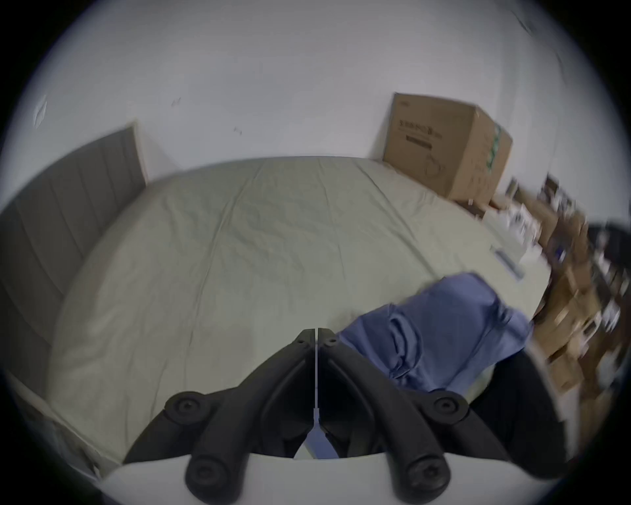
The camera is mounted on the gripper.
Q1. Compute the depth of the point at 410,149 in camera coordinates.
A1. 88.1 cm

Q2. If you measured from the camera, would the point at 226,153 or the point at 332,176 be closer?
A2. The point at 332,176

Q3. Which has the lower depth value, the point at 318,262 or the point at 432,136?
A3. The point at 318,262

